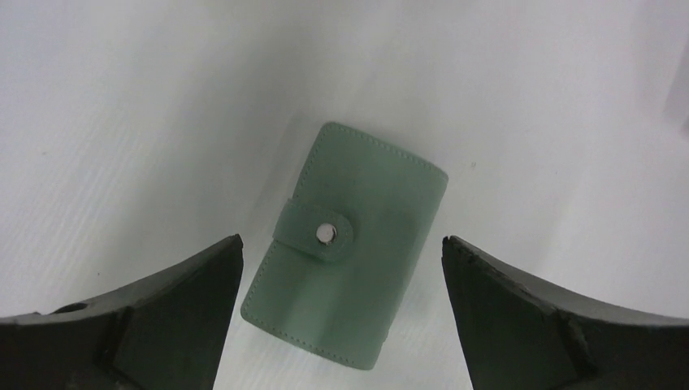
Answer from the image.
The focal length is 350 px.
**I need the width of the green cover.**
Looks like 68 millimeters.

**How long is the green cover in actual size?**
103 millimeters, roughly.

